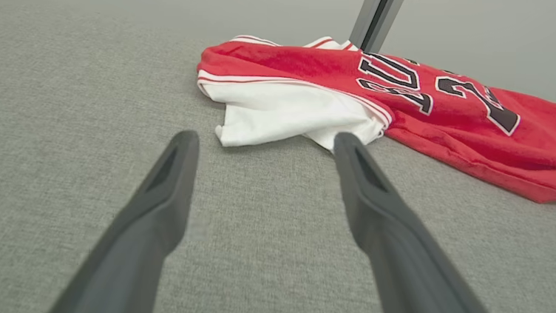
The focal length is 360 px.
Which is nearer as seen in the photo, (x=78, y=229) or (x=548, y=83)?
(x=78, y=229)

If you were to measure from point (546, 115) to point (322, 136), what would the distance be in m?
0.30

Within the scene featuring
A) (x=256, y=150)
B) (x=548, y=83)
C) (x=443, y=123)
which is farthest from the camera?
(x=548, y=83)

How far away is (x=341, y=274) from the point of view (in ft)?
0.65

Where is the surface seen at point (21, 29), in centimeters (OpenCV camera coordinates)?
(-23.4, -11.5, 31.4)

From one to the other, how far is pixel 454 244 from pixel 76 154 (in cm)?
23.6

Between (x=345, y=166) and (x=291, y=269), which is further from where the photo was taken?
(x=291, y=269)

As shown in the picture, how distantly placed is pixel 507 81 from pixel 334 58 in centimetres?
62.5

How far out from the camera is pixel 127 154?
221mm

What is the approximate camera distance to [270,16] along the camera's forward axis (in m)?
0.68

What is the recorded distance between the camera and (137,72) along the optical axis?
294mm

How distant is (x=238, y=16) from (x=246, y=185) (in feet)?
1.76

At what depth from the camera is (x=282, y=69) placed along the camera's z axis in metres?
0.32

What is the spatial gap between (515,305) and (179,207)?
0.21 metres

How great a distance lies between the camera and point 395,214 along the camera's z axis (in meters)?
0.08

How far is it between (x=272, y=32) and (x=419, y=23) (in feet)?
0.96

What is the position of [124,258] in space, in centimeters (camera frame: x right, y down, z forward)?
(-2.8, 1.9, 6.8)

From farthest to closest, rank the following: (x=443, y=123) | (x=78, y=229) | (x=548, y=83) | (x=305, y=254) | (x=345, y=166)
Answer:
(x=548, y=83) → (x=443, y=123) → (x=305, y=254) → (x=78, y=229) → (x=345, y=166)

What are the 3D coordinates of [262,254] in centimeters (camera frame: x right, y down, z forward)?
(-0.8, 5.1, 19.4)

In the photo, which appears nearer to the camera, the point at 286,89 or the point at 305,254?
the point at 305,254

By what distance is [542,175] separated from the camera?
0.960 feet

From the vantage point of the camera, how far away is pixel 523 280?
0.737 feet

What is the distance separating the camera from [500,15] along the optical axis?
0.67 metres
